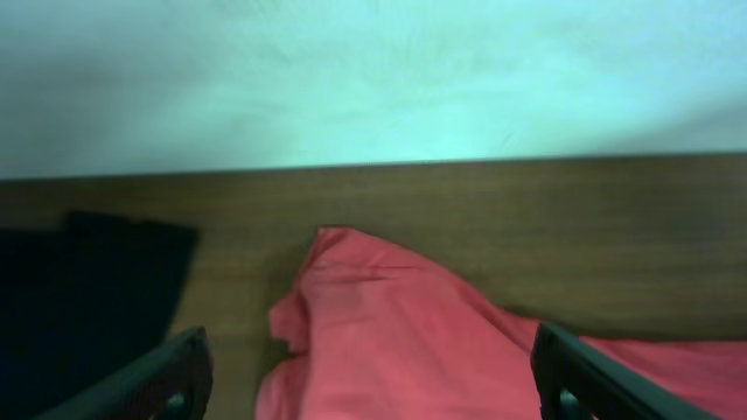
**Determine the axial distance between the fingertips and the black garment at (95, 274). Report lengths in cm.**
Along the tool axis, the black garment at (95, 274) sits beyond the tool tip by 19.0 centimetres.

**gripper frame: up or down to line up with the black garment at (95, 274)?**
In the end effector's frame, the vertical direction toward the black garment at (95, 274) is down.

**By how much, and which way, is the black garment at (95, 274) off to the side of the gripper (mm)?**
The horizontal offset in the image from the tool tip to the black garment at (95, 274) is 236 millimetres left.

